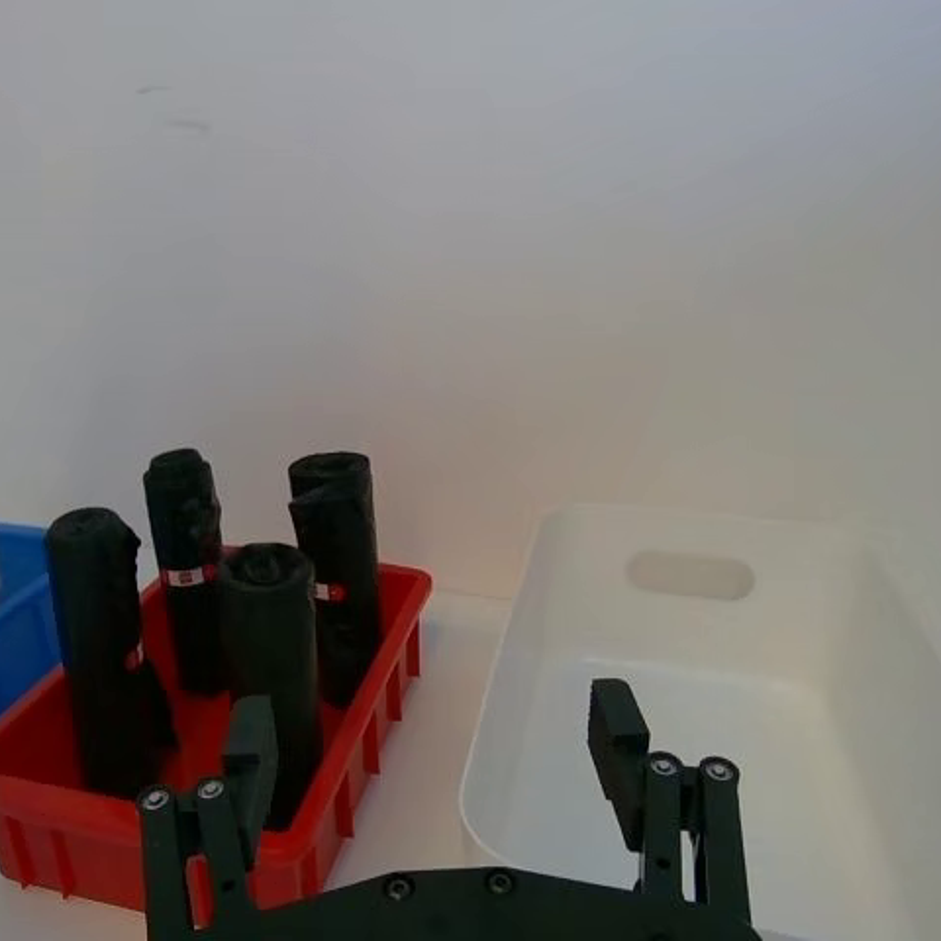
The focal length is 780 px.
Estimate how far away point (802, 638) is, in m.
0.483
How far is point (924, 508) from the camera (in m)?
0.502
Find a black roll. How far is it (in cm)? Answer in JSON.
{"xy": [124, 724], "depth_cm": 39.8}
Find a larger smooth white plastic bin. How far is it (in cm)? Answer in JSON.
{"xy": [891, 828], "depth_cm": 36.6}
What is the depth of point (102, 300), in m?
0.618
